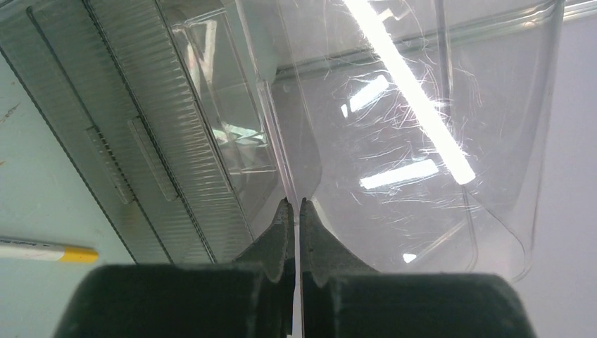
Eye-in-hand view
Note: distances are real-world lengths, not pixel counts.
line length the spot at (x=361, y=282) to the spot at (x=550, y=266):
44.3 cm
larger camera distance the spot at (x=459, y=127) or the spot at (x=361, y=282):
the spot at (x=459, y=127)
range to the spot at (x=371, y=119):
31.0 cm
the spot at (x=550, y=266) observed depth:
35.3 cm
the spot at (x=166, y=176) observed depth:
25.7 cm
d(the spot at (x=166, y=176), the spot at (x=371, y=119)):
20.2 cm
